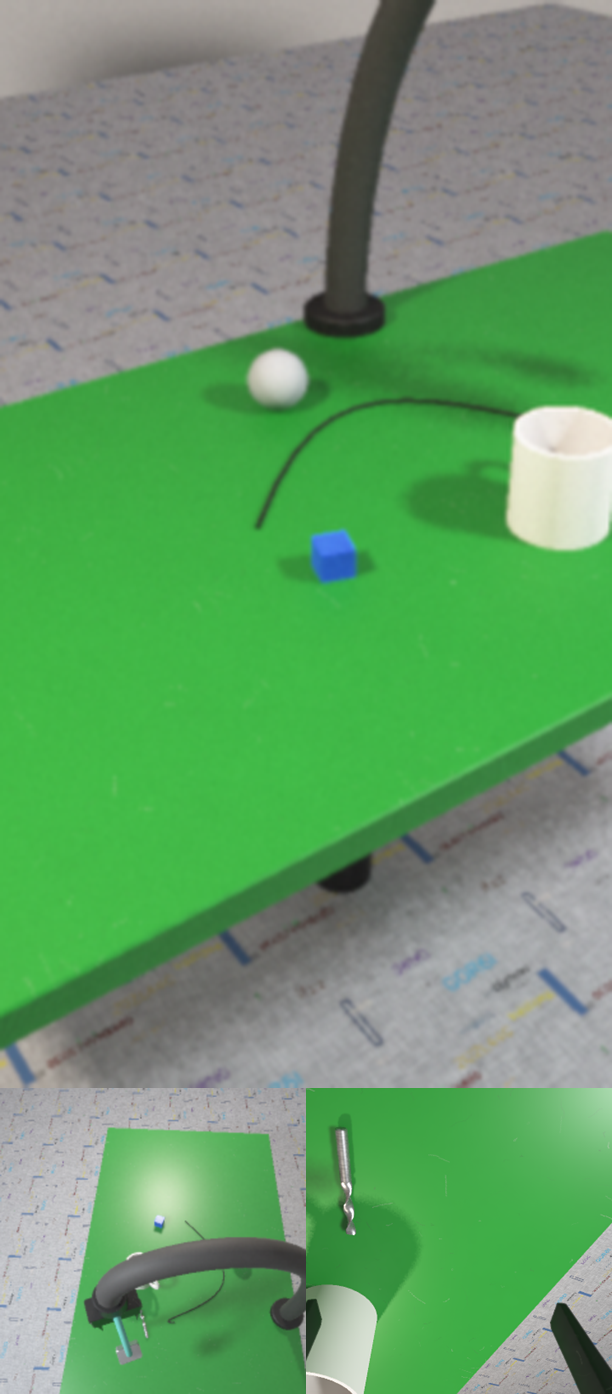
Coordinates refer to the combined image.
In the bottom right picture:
TCP advance needed to reach the drill bit	11.8 cm
TCP advance needed to reach the mug	7.0 cm
sideways offset of the drill bit from fingertips	6.2 cm left
